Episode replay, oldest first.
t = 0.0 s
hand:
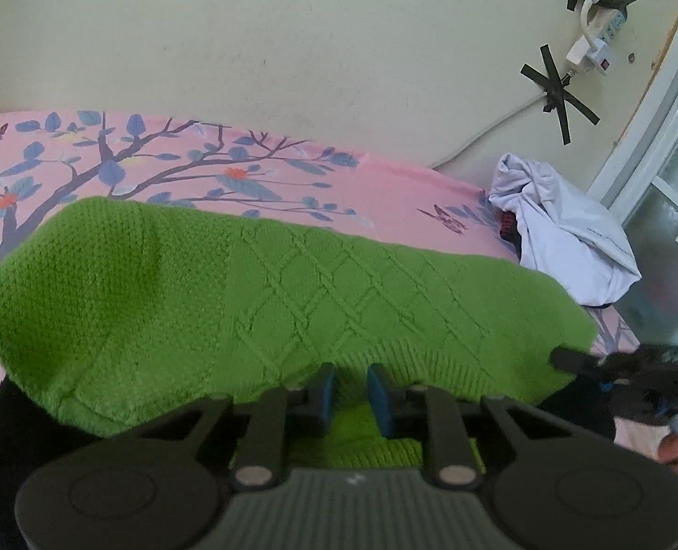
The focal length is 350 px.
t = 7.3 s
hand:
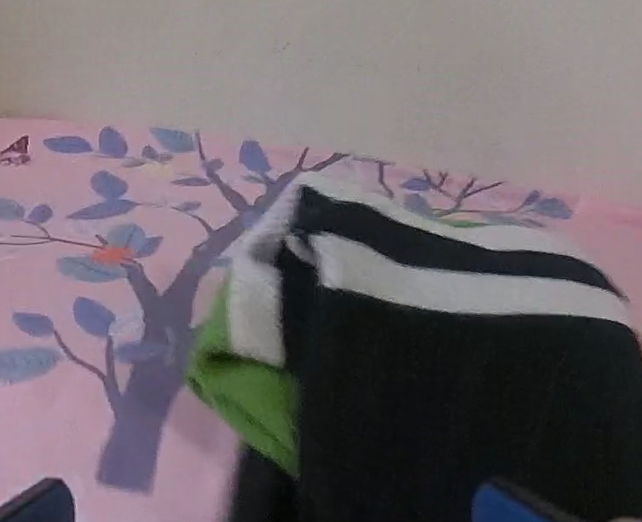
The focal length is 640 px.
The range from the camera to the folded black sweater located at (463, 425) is 22.3 cm.
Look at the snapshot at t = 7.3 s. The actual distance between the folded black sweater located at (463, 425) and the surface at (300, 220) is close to 10.0 cm.
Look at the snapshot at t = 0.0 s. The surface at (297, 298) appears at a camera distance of 17.5 cm.
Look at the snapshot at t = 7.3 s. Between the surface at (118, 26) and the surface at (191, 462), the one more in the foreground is the surface at (191, 462).
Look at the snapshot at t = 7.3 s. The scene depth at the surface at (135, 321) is 32.2 cm.
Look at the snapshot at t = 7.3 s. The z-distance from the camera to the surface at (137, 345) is 30.6 cm.
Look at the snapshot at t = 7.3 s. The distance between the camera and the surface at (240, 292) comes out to 24.7 cm.
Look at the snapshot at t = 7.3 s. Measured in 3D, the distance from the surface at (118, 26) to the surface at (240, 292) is 37.0 cm.
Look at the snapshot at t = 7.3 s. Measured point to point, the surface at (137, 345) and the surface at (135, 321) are 2.0 cm apart.
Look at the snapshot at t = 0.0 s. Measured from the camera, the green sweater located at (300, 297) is 17.5 cm away.
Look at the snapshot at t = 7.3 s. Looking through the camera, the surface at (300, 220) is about 24.8 cm away.
